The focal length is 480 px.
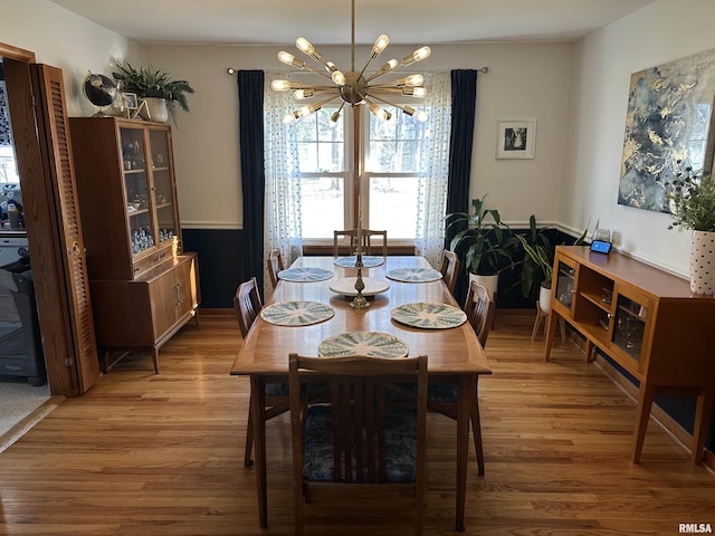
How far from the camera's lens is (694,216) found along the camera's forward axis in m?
2.21

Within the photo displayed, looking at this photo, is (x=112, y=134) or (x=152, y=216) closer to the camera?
(x=112, y=134)

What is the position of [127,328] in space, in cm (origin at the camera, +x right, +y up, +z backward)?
(-160, -42, -334)

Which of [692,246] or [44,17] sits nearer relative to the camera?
[692,246]

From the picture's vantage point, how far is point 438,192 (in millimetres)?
4309

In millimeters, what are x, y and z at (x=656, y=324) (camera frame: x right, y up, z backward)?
(1379, -260, -2217)

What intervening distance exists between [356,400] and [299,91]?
1630 millimetres

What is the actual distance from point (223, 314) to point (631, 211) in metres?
3.50

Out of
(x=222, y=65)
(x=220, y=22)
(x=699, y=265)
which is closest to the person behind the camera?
(x=699, y=265)

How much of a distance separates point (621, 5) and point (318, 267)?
251cm

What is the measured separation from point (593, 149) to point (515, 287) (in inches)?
55.3

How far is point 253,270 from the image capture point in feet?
14.6

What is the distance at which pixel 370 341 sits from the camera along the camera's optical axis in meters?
2.01

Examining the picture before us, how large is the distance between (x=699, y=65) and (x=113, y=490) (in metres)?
3.58

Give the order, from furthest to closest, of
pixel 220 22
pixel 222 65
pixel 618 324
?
pixel 222 65, pixel 220 22, pixel 618 324

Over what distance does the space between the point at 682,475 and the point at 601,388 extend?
2.97 feet

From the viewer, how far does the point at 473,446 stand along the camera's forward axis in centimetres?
259

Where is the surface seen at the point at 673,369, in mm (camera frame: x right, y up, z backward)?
(1496, -479, -2277)

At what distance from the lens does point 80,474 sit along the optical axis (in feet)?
7.73

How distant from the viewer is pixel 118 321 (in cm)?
332

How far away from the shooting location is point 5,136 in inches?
152

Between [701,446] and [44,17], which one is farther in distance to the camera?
[44,17]

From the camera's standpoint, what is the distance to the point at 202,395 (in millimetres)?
3107
